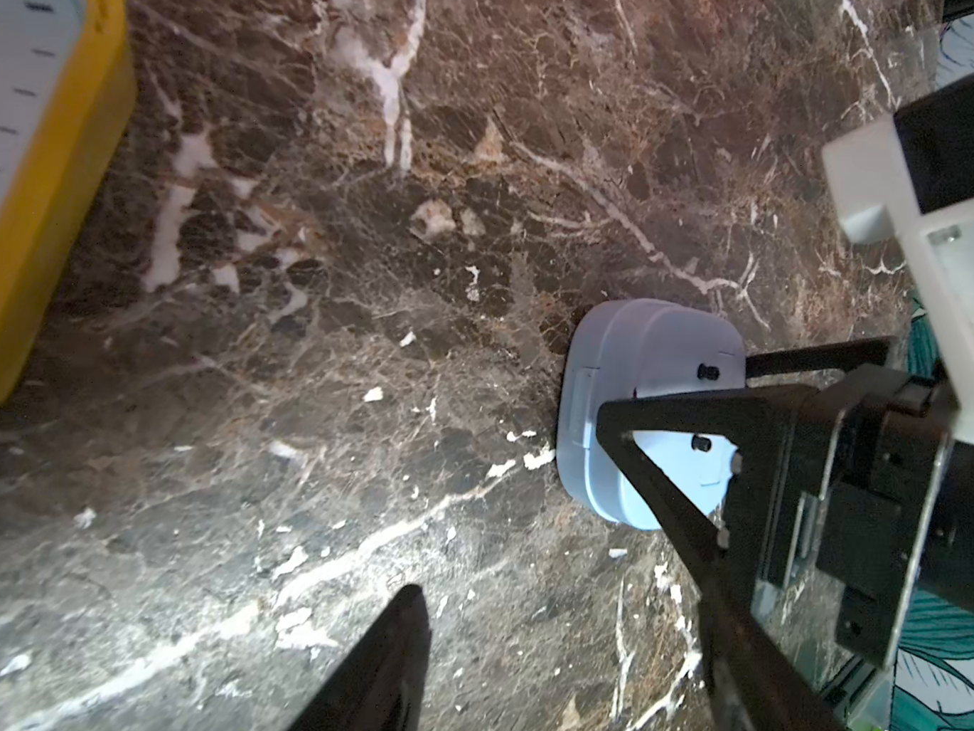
**The gripper needs to line up with the yellow clock @ x=58, y=166; what side-to-side move does that take?**
3.2 inches left

**Along the gripper's pointing direction, would the yellow clock @ x=58, y=166 lie beyond a 2 inches advance? Reply YES or NO.**
NO

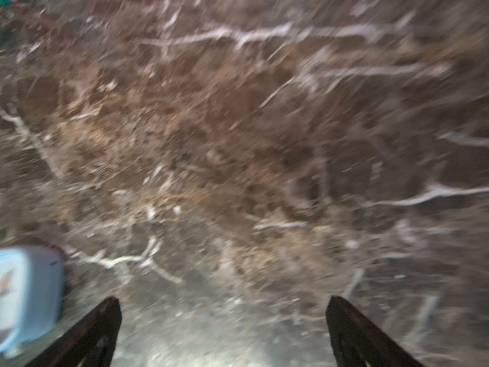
**The gripper needs to line up with the small light-blue alarm @ x=3, y=298; what side-to-side move does that take?**
8.6 inches left

**Along the gripper's pointing direction, would the small light-blue alarm @ x=3, y=298 lie beyond a 2 inches advance? Reply YES or NO.**
YES

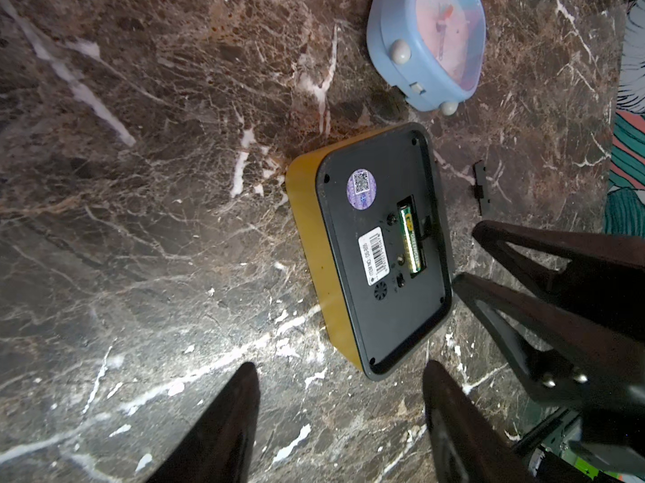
**The gripper needs to line up with the small black battery cover @ x=481, y=188; what side-to-side move does that take?**
6.0 inches right

**Along the gripper's pointing direction, would the small black battery cover @ x=481, y=188 lie beyond a 5.2 inches advance? Reply YES or NO.**
YES

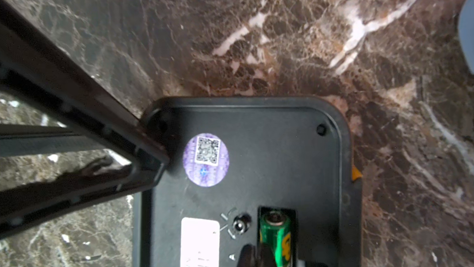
**The gripper needs to line up with the green battery @ x=279, y=231; what side-to-side move does that take?**
0.4 inches right

**Along the gripper's pointing direction, would the alarm @ x=266, y=152 lie beyond a 2 inches advance? Reply YES or NO.**
NO

